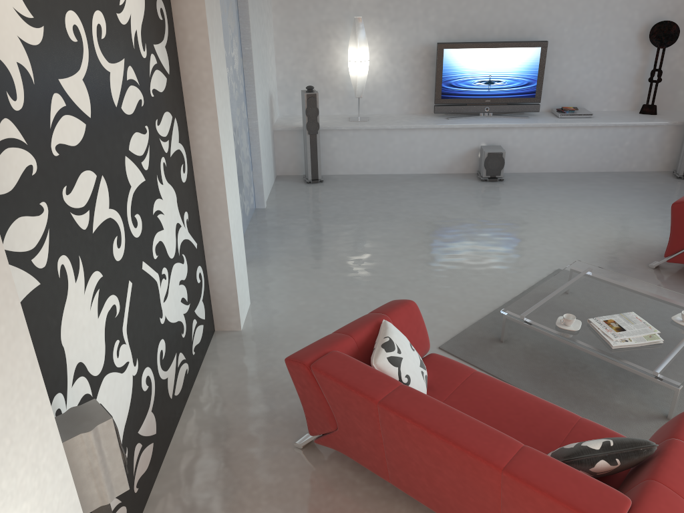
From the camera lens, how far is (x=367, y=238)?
590 cm

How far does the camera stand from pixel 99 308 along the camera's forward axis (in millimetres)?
2487

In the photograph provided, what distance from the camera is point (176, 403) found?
138 inches

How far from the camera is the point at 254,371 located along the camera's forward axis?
13.1ft

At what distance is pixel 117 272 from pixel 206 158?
1391mm

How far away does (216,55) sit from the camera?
373 cm

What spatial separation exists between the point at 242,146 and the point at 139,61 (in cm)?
301

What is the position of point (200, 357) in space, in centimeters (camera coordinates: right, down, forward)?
(-97, 69, 405)

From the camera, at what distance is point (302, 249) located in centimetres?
571

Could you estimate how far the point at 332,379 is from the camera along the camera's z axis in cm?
273

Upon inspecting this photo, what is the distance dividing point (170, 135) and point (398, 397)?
6.55ft

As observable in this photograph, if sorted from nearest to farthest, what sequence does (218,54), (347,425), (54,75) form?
(54,75) → (347,425) → (218,54)

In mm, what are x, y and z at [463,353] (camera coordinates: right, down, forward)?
(848, 671, 4118)

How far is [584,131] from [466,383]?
5.33 meters

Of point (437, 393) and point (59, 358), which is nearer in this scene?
point (59, 358)

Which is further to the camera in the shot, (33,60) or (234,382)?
(234,382)

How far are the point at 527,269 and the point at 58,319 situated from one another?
4.09m

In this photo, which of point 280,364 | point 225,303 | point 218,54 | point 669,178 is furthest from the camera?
point 669,178

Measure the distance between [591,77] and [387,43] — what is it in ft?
8.86

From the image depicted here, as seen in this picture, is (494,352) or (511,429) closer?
(511,429)

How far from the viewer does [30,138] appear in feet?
6.49

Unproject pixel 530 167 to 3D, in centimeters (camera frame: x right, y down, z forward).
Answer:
(243, -114, 764)

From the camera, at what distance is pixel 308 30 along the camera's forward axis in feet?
24.7
